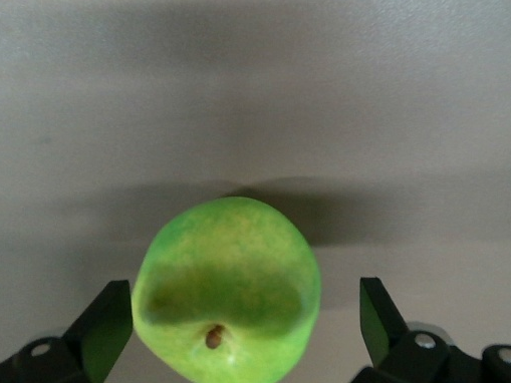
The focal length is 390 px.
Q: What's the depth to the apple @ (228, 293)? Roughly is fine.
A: 14 centimetres
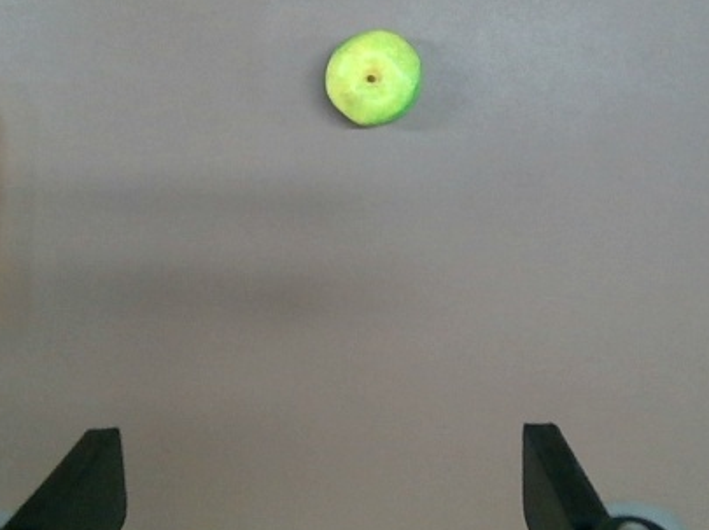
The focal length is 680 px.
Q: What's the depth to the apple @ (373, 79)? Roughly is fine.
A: 55 centimetres
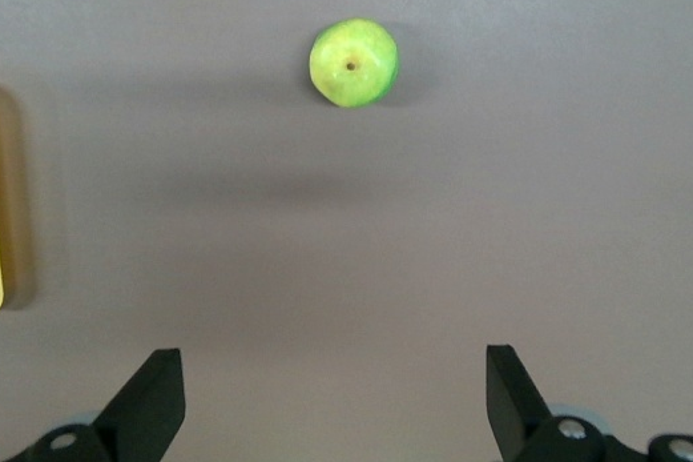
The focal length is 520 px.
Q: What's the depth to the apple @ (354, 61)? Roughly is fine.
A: 45 centimetres
